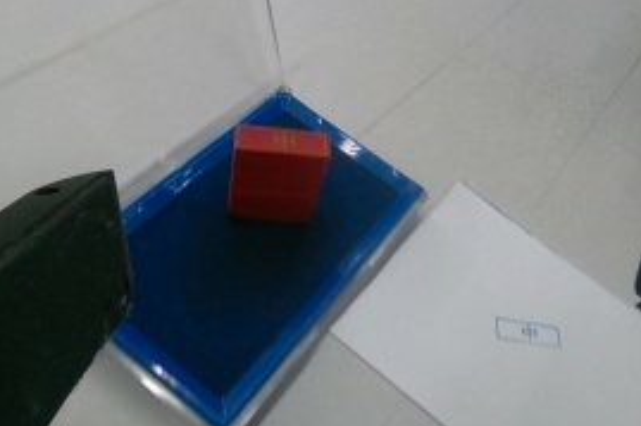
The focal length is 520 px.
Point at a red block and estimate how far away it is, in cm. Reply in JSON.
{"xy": [277, 172], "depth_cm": 18.0}
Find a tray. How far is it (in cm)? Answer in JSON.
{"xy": [203, 386], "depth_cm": 16.7}
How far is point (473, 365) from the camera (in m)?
0.21
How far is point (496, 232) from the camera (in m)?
0.25
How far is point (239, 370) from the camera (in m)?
0.17
